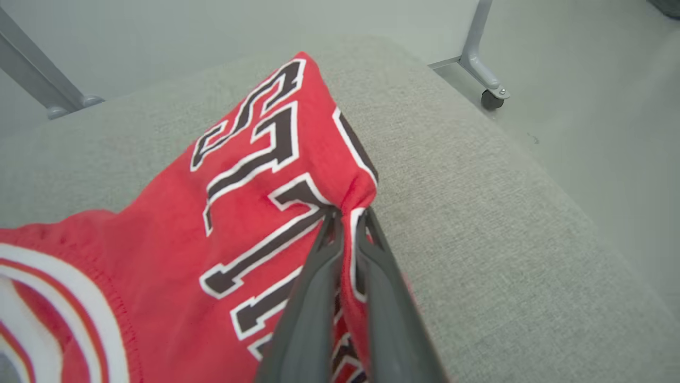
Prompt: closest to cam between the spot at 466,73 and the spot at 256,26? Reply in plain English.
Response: It's the spot at 256,26.

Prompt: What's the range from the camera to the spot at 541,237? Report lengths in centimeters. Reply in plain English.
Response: Its depth is about 18.2 centimeters.

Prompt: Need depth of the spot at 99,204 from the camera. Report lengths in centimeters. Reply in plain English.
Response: Estimated at 18.8 centimeters.

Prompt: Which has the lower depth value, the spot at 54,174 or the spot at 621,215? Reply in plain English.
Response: the spot at 54,174

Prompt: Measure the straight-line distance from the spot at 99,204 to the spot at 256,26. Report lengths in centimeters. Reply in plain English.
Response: ~50.2 centimeters

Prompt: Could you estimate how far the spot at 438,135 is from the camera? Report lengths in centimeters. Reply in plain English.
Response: Roughly 22.6 centimeters.

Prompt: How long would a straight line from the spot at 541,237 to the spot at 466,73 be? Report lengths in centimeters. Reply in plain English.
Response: They're about 89.4 centimeters apart.

